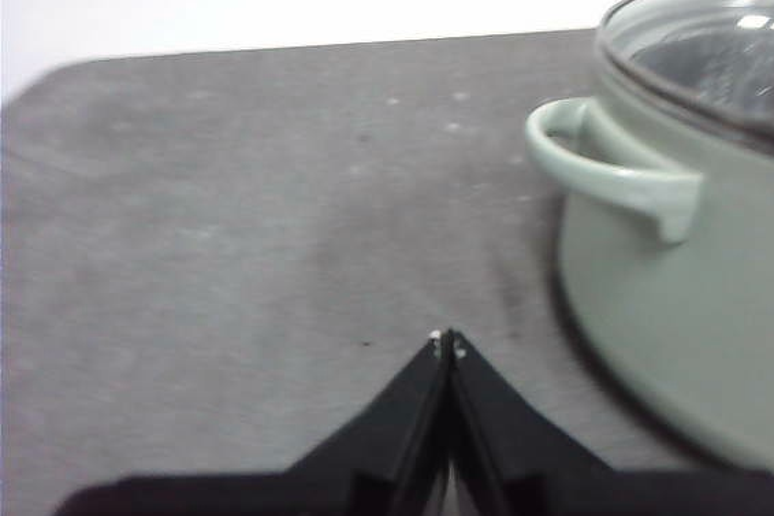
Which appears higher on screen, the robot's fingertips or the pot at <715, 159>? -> The pot at <715, 159>.
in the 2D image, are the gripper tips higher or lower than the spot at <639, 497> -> Higher.
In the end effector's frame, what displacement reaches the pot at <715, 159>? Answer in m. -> Right by 0.082 m; up by 0.025 m; forward by 0.070 m.
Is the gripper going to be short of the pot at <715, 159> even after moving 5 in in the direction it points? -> Nope.
